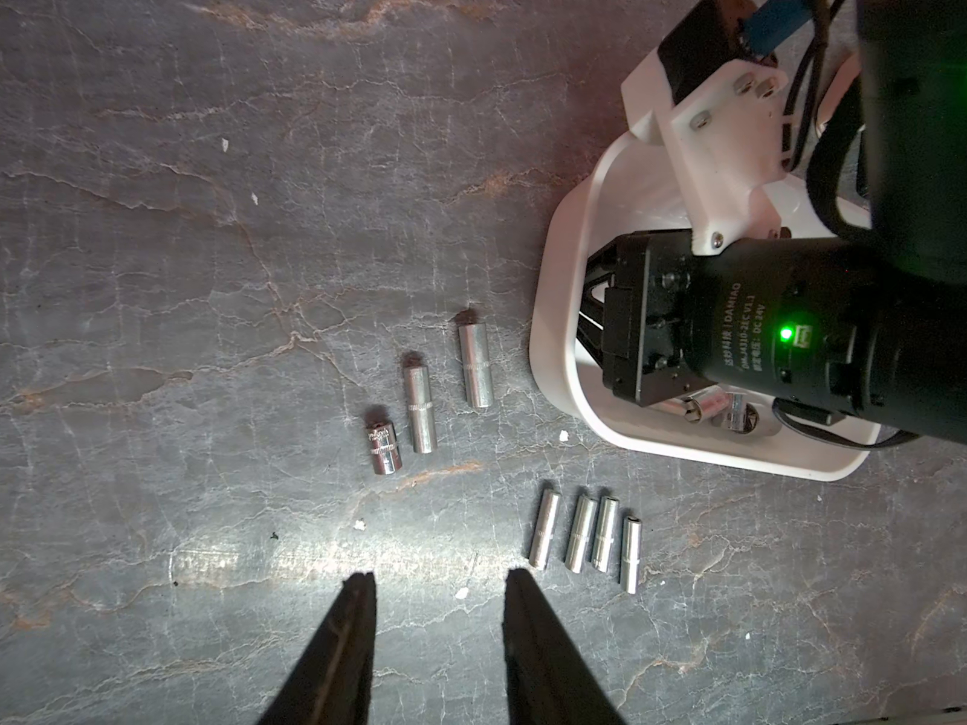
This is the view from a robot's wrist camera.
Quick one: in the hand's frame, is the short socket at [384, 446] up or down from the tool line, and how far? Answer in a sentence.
The TCP, moving up or down in the gripper frame to center on the short socket at [384, 446], needs to go 2.3in down.
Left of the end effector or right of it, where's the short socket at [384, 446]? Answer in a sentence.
To center on the short socket at [384, 446], the arm must translate left.
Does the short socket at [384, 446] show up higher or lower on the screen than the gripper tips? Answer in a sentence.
The short socket at [384, 446] is higher in the picture.
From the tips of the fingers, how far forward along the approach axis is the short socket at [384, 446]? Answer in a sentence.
Along the tool axis, the short socket at [384, 446] sits beyond the tool tip by 4.9in.
